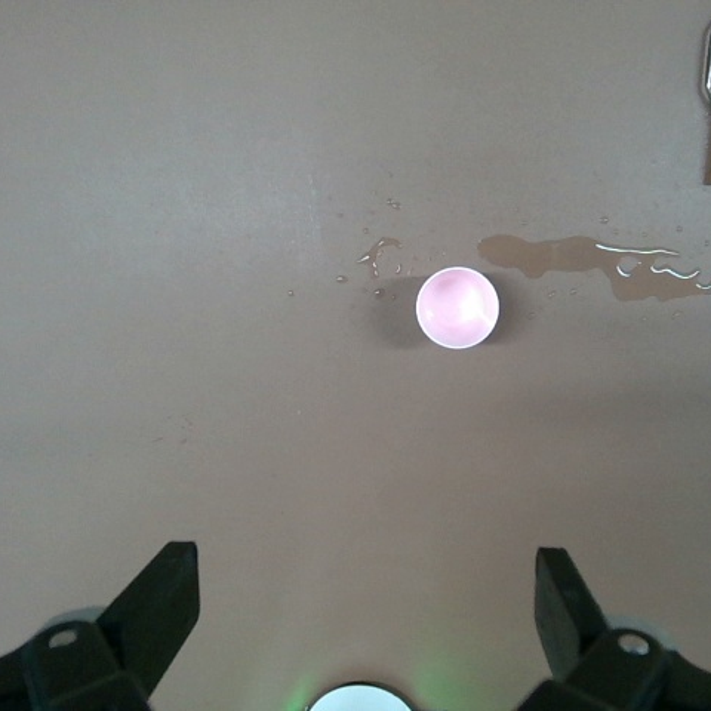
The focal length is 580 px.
> Can you confirm the jaws are lined up with the pink cup to within 5 centimetres? (Y/N)
N
> what's the forward distance to the pink cup from the fingertips along the gripper's axis
I need it in centimetres. No need to be exact.
The remaining forward travel before the fingers are even with the pink cup is 42 centimetres.
